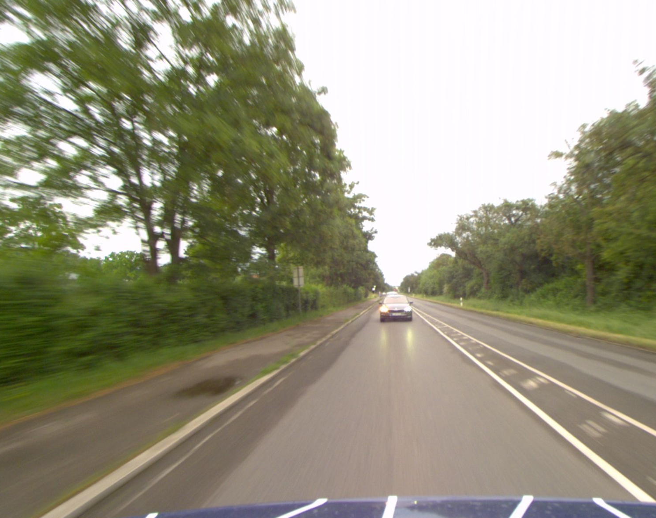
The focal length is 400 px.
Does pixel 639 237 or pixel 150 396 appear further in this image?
pixel 639 237

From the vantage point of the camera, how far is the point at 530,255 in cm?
2866

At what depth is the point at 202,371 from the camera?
8.84 m

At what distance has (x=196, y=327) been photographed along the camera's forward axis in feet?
41.1

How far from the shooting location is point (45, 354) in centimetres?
772

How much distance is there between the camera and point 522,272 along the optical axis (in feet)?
98.4

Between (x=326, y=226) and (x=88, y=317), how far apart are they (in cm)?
1363

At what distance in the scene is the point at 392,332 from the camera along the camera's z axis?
16052mm

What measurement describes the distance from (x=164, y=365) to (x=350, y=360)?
13.5 ft

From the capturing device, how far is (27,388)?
7467 mm

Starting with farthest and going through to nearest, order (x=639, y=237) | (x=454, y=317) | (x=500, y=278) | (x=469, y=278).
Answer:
1. (x=469, y=278)
2. (x=500, y=278)
3. (x=454, y=317)
4. (x=639, y=237)

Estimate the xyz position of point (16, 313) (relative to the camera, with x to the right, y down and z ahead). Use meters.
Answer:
(-4.75, 0.91, 7.13)

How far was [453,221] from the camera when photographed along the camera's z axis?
43287 mm

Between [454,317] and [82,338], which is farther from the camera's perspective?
[454,317]

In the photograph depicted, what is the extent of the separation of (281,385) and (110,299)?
426 cm

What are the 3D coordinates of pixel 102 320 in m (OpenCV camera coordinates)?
(-4.45, 1.29, 8.95)

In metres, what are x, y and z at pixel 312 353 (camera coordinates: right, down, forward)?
(-0.34, 2.64, 11.25)

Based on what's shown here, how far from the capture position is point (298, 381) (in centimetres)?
790

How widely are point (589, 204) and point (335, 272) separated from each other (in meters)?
28.7

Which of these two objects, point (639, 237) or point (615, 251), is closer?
point (639, 237)

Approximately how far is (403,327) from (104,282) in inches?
469

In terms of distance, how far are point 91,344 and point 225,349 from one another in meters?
3.56

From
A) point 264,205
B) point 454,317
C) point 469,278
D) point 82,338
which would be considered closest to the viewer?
point 82,338
